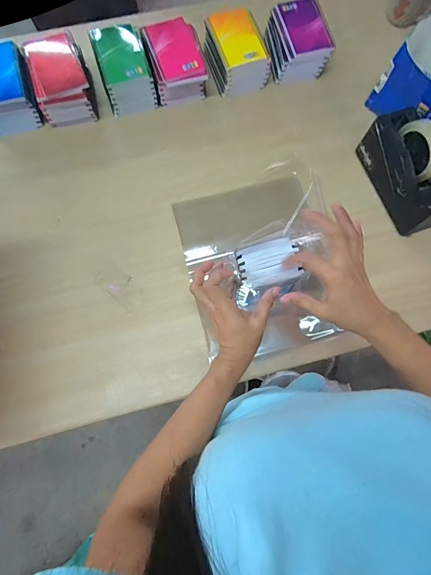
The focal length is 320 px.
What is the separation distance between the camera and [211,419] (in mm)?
389

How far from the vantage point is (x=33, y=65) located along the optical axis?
607mm

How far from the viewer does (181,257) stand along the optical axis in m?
0.595

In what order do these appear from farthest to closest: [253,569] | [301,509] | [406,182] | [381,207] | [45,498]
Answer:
[45,498] → [381,207] → [406,182] → [301,509] → [253,569]

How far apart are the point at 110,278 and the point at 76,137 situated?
1.047 feet

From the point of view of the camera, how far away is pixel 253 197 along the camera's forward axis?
0.609m

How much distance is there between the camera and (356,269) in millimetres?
375

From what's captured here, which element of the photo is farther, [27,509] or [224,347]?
[27,509]

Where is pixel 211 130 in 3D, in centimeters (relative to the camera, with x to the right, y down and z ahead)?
(-0.9, -32.6, 66.8)

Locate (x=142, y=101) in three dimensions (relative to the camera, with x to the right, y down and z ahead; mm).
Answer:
(-150, -384, 664)

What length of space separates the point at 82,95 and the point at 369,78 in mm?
597

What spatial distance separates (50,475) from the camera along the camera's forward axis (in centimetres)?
141.6

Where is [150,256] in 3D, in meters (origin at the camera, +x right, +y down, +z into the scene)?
(-0.121, -0.057, 0.600)

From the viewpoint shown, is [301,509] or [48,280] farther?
[48,280]

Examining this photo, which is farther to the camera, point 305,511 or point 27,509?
point 27,509

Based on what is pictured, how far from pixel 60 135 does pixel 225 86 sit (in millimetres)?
358

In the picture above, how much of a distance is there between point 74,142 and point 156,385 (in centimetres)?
51.7

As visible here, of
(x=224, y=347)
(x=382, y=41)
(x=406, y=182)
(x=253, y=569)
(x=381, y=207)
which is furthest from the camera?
(x=382, y=41)

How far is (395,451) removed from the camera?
0.183 meters

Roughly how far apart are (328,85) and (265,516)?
0.825m

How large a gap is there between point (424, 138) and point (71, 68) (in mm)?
645

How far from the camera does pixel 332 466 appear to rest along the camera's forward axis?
181mm

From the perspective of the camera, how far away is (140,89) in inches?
25.16
